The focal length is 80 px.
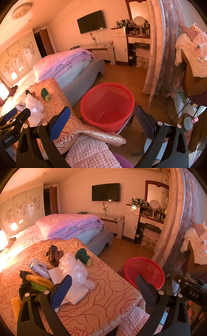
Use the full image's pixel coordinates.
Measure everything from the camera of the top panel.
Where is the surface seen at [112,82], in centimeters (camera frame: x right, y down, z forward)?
(14.3, -4.5, 124.1)

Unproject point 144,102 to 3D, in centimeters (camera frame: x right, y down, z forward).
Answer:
(47.7, 20.4, 81.7)

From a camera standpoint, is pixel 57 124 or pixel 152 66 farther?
pixel 152 66

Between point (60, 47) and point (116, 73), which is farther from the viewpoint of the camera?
point (60, 47)

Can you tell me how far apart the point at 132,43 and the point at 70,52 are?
40.45 inches

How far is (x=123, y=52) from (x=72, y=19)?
2.167m

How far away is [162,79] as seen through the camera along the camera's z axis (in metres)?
0.665

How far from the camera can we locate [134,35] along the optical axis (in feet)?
3.499

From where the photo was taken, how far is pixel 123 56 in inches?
57.73

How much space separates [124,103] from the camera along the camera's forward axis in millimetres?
348

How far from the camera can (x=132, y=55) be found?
147.1 cm

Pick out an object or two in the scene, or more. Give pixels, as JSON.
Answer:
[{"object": "red mesh basket", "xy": [107, 106]}]

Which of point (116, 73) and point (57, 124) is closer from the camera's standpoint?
point (57, 124)

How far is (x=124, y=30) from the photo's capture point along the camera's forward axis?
109.1cm

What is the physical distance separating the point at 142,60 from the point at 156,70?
2.971 feet

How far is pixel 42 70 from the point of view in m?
0.745

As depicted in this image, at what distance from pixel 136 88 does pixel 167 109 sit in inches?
20.77

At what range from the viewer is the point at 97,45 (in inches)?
76.17
